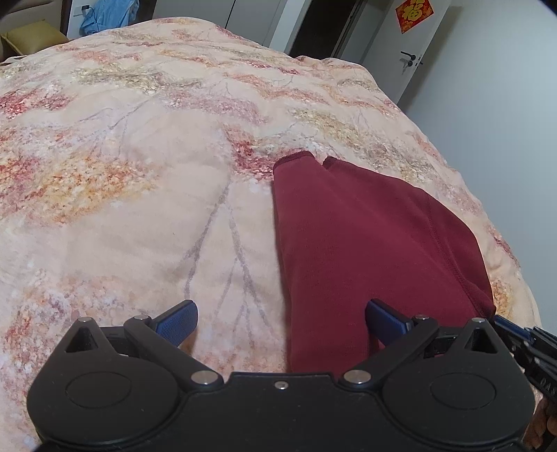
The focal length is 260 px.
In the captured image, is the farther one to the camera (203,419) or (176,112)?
(176,112)

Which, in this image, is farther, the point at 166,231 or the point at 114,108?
the point at 114,108

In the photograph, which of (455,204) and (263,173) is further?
(455,204)

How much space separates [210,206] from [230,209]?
0.78 inches

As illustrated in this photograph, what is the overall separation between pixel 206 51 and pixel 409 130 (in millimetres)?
739

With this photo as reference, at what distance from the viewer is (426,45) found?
4.559 feet

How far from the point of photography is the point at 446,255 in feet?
0.66

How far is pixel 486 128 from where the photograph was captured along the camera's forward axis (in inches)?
49.26

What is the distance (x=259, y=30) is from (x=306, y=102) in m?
2.26

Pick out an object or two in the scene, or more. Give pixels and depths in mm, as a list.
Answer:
- floral bedspread (139, 174): 221 mm
- dark red garment (365, 243): 175 mm
- door (400, 45): 1656 mm

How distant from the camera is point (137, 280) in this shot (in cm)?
15.3

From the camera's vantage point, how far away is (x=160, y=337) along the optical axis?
7.9 centimetres

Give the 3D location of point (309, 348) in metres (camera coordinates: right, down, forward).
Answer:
(0.014, 0.060, 0.132)

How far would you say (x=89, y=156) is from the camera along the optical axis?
212 millimetres

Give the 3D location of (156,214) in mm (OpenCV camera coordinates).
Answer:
(-106, -20, 198)

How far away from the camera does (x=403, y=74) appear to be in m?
1.67

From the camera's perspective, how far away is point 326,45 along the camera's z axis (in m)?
3.23

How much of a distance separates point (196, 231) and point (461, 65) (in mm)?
2405
